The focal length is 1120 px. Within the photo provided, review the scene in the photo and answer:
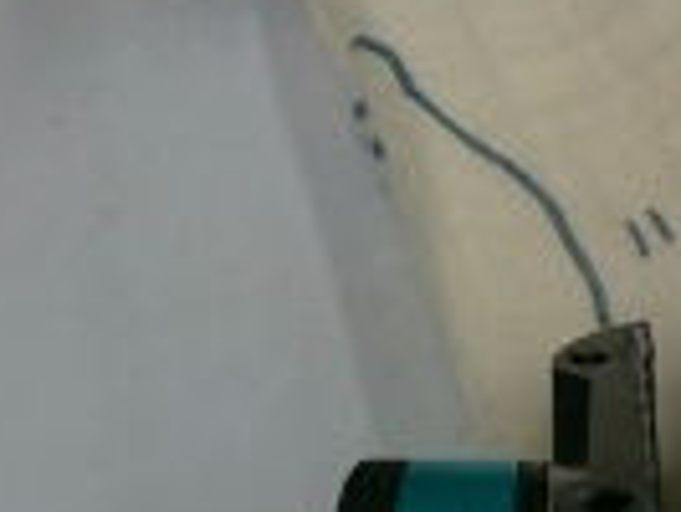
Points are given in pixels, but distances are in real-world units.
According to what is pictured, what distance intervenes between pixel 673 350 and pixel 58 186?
10.2 cm

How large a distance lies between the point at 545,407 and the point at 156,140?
8.6cm

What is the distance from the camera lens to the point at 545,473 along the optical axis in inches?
3.02

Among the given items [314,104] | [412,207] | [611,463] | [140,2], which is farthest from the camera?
[140,2]

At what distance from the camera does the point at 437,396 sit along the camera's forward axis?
129mm

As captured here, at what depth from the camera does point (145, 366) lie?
0.148 metres

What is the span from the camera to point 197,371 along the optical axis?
14.5 centimetres

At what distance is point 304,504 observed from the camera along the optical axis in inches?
5.07

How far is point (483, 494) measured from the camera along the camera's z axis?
0.248 feet

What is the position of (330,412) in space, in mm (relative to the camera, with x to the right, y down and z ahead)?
(-1, 19, 134)

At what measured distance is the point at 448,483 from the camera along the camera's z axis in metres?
0.077

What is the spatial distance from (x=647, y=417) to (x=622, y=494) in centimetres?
1.1

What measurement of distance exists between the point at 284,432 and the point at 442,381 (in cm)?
2.0

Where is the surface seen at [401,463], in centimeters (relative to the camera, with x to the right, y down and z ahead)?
(0.4, 1.5, 7.9)

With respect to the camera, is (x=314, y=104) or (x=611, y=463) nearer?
(x=611, y=463)

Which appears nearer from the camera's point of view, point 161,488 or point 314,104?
point 161,488

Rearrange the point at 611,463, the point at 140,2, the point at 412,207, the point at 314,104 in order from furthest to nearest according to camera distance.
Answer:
the point at 140,2 → the point at 314,104 → the point at 412,207 → the point at 611,463

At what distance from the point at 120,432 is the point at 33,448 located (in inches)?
0.48

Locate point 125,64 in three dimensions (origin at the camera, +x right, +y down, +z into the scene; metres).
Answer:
(-0.030, -0.028, 0.179)

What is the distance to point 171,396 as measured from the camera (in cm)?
14.4

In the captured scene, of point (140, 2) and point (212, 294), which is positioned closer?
point (212, 294)

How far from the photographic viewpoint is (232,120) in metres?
0.165

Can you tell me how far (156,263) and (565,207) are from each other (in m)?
0.065
